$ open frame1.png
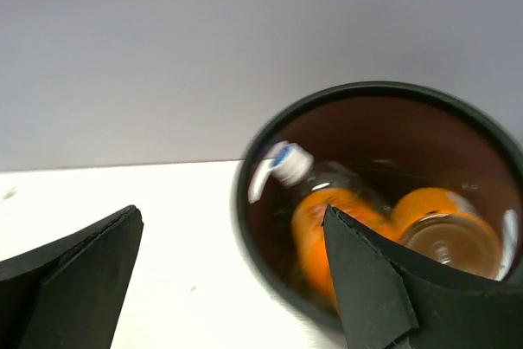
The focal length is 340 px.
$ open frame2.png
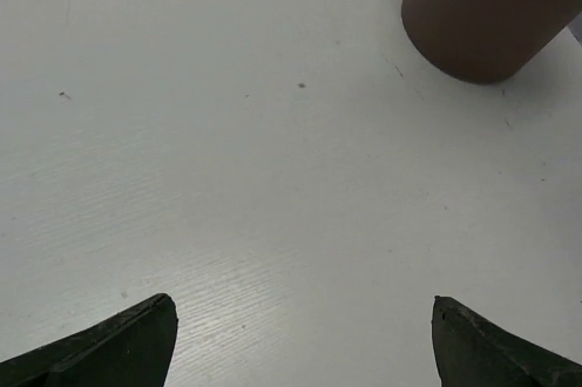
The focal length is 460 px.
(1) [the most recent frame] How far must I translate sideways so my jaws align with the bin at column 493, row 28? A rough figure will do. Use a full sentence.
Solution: In the left-right direction, the bin at column 493, row 28 is displaced from the claw by 17 cm right.
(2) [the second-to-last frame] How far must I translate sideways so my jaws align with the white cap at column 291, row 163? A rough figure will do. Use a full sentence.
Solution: With respect to the gripper tips, the lateral displacement of the white cap at column 291, row 163 is 4 cm right.
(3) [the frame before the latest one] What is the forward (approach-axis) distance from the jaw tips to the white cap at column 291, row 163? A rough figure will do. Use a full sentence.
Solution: The gripper's remaining advance to be level with the white cap at column 291, row 163 is 11 cm.
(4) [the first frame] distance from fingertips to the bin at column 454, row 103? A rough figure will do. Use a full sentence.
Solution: Measured from the fingertips, the bin at column 454, row 103 is 20 cm away.
